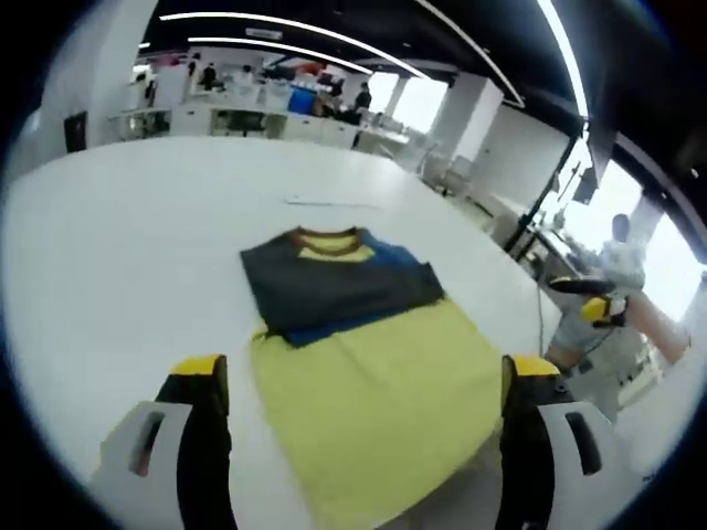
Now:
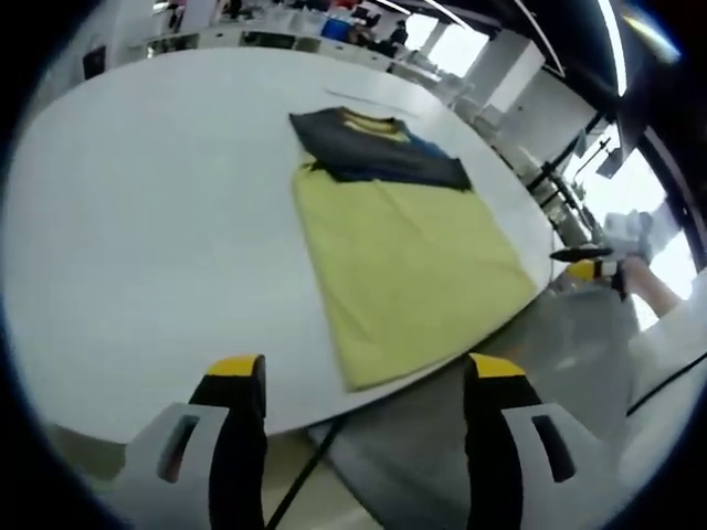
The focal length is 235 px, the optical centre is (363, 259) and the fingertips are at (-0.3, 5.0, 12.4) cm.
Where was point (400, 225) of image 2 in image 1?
[363, 385]
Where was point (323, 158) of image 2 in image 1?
[276, 323]
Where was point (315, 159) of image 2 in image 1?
[267, 328]
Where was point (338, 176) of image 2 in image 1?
[294, 341]
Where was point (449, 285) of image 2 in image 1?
[418, 433]
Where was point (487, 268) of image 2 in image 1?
[463, 393]
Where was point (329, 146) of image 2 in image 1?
[283, 301]
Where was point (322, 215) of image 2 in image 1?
[277, 400]
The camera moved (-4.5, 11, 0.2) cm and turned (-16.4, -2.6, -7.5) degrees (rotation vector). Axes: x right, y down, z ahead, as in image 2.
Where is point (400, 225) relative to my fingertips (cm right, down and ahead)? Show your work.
Match in image 1: (363, 385)
Lens distortion: too large to triangulate
Estimated depth ≈ 26.8 cm
Right of the camera = (x - centre x) × depth / focal length = (400 - 363) × 26.8 / 235 = 4.2 cm
Down from the camera = (y - centre y) × depth / focal length = (225 - 259) × 26.8 / 235 = -3.9 cm
Offset = (right, down, depth) - fingertips = (4.2, -3.9, 26.8) - (-0.3, 5.0, 12.4) = (4.5, -8.9, 14.4) cm
Is that point where the fingertips would close? no
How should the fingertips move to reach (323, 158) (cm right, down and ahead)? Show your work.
Match in image 1: (276, 323)
Lens distortion: too large to triangulate
Estimated depth ≈ 26.7 cm
Right of the camera ≈ -4.9 cm
Down from the camera ≈ -12.4 cm
Offset = (right, down, depth) - fingertips = (-4.9, -12.4, 26.7) - (-0.3, 5.0, 12.4) = (-4.6, -17.4, 14.3) cm
Is that point where the fingertips would close? no
